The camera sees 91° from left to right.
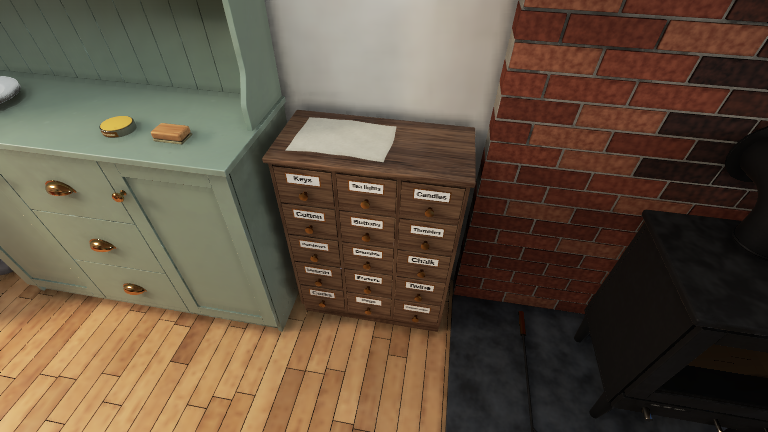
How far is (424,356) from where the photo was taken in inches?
60.90

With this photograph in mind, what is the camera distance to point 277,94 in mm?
1267

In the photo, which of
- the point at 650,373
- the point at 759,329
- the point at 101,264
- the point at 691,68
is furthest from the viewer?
the point at 101,264

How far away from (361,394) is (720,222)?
4.261 ft

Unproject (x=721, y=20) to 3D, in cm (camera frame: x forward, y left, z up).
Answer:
(87.0, -77.9, 45.1)

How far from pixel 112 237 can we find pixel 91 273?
345mm

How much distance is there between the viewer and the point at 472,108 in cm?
121.9

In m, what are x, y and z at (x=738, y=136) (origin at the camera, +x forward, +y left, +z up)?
(1.034, -0.973, 0.218)

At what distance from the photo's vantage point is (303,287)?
1.532m

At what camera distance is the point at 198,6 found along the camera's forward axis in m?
1.133

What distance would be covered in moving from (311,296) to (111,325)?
0.889 m

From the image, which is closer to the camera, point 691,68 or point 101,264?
point 691,68

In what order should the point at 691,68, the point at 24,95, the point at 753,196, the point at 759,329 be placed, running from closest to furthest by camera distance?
the point at 759,329, the point at 691,68, the point at 753,196, the point at 24,95

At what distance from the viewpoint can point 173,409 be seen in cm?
138.5

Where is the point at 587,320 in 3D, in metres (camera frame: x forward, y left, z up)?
(1.456, -0.787, -0.404)

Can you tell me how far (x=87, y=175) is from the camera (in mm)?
1113

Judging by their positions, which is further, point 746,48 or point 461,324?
point 461,324

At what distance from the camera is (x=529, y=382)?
1.454 meters

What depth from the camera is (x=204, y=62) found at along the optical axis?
1.252 metres

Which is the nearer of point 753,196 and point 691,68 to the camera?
point 691,68

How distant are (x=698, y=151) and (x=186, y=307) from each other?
1.887 m

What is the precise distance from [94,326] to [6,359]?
1.006ft

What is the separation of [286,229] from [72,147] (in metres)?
0.638
